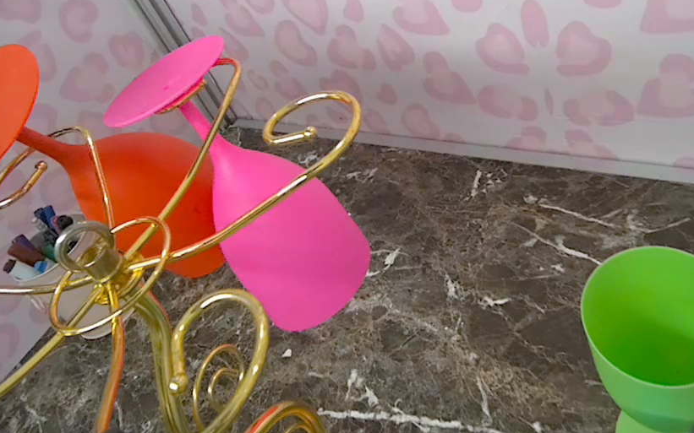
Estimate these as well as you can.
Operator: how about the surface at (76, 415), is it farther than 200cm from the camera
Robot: No.
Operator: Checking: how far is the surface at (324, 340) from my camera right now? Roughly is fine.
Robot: I'd say 61cm.
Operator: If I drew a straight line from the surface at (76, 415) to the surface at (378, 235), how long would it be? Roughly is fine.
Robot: My estimate is 38cm.
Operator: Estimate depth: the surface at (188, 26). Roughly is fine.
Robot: Approximately 89cm.
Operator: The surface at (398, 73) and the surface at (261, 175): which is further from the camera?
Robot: The surface at (398, 73) is further.
